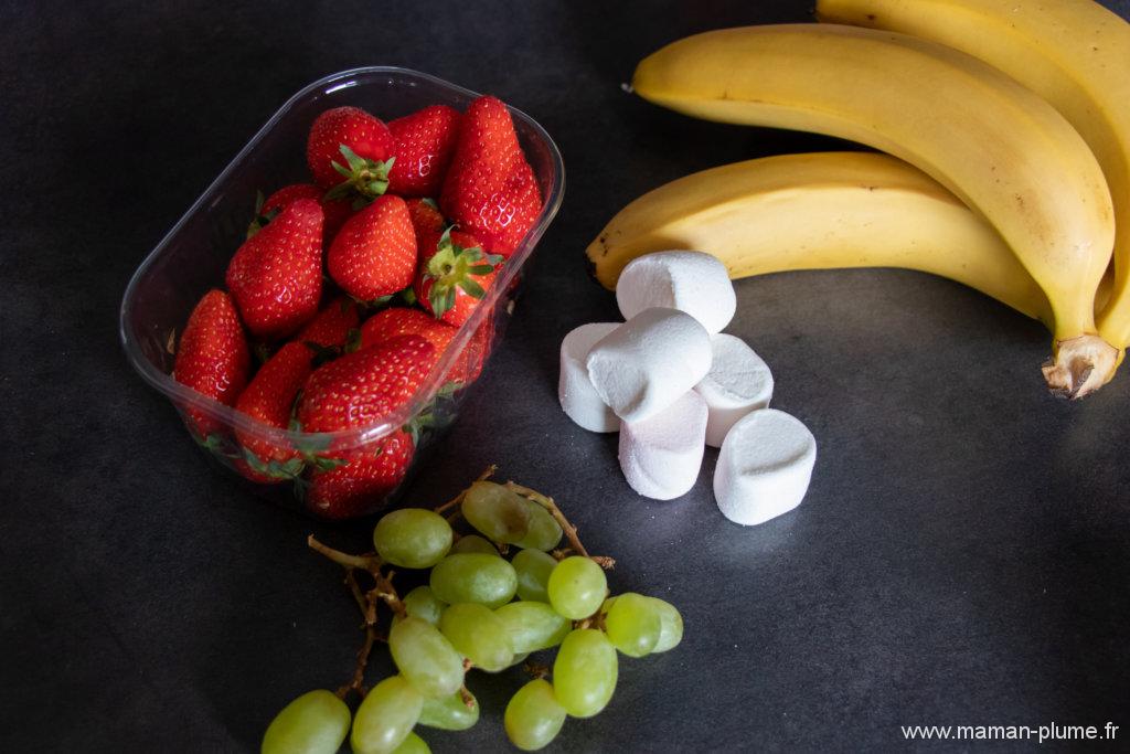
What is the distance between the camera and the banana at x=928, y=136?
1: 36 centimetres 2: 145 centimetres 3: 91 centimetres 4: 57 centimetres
4: 57 centimetres
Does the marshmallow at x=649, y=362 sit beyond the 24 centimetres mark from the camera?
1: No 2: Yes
2: Yes
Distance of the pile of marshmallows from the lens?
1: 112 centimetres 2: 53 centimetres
2: 53 centimetres
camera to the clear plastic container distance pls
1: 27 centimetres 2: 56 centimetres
2: 56 centimetres
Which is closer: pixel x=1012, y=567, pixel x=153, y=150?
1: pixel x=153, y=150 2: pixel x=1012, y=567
2: pixel x=1012, y=567
